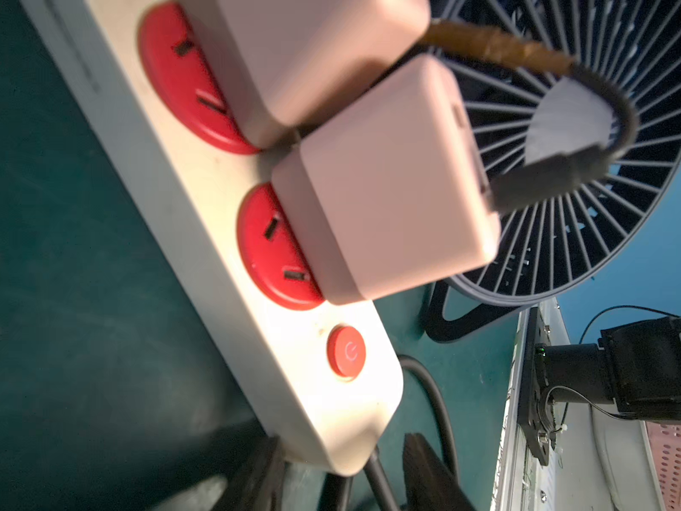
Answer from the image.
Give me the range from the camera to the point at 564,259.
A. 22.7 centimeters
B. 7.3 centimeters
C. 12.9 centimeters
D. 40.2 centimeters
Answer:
C
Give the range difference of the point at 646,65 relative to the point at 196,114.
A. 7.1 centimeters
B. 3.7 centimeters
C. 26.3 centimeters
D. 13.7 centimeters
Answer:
B
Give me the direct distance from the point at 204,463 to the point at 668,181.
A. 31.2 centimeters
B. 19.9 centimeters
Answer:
B
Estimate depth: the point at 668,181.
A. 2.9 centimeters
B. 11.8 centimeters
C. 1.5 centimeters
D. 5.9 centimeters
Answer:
B
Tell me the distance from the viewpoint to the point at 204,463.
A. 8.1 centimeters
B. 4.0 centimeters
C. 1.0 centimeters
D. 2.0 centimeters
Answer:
A
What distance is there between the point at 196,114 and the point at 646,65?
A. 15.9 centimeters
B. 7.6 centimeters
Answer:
A
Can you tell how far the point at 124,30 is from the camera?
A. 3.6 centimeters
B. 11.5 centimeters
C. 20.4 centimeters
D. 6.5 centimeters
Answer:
D
